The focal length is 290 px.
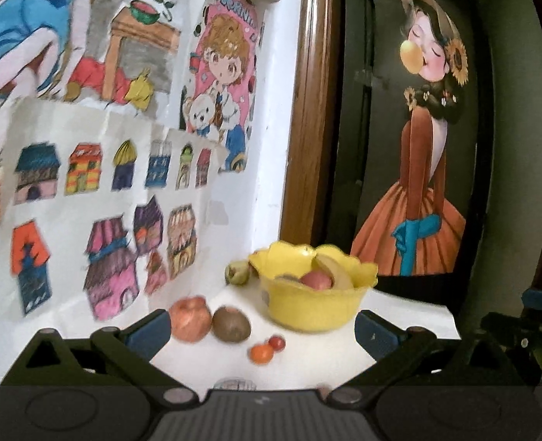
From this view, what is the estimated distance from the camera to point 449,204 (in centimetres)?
102.7

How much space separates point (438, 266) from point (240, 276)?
0.94m

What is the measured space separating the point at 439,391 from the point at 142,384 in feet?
0.24

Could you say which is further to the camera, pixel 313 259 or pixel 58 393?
pixel 313 259

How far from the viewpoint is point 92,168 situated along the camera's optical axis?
23.8cm

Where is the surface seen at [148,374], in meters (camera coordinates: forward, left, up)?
(0.063, 0.032, -0.040)

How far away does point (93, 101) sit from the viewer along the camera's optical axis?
0.23m

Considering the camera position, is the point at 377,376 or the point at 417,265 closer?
the point at 377,376

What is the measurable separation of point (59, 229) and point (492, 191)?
1766mm

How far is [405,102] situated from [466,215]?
0.59 m

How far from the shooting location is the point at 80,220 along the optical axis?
23.6cm

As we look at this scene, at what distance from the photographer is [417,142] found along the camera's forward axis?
92.9cm

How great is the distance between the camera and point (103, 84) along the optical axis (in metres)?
0.23

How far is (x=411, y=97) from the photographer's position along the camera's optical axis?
0.89m

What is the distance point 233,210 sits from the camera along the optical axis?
59.6 centimetres

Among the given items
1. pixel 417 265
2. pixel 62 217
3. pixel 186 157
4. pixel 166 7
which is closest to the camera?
pixel 62 217

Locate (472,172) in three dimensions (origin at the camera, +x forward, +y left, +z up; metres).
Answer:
(1.038, -0.893, 0.230)
